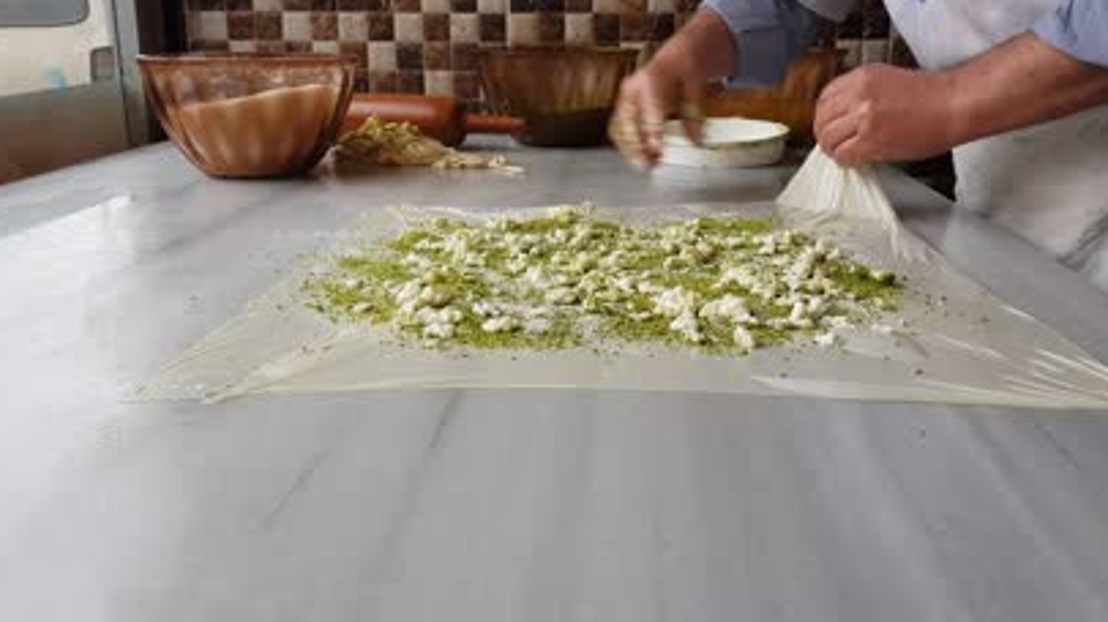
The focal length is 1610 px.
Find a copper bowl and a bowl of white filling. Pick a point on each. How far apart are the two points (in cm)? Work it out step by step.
Copper bowl: at (249, 110), depth ≈ 193.9 cm
Bowl of white filling: at (727, 143), depth ≈ 209.6 cm
Offset in the image plane ≈ 59.2 cm
Depth offset = 209.6 − 193.9 = 15.7 cm
Total distance = √(offset in the image plane² + depth offset²) = √(59.2² + 15.7²) = 61.2 cm
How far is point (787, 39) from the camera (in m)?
2.240
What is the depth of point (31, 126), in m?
2.145
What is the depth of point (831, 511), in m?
1.133
